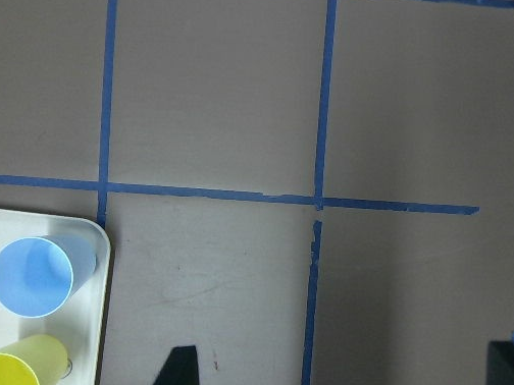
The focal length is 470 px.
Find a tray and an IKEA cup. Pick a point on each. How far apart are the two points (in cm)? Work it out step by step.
Tray: pixel (74, 324), depth: about 52.2 cm
IKEA cup: pixel (39, 271), depth: about 46.9 cm
Gap across the image: about 7.0 cm
Depth gap = 52.2 - 46.9 = 5.3 cm
Distance = sqrt(gap across the image^2 + depth gap^2) = sqrt(7.0^2 + 5.3^2) = 8.8 cm
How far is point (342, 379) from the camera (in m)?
0.542
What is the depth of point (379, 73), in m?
0.531
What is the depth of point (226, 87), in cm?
52.3
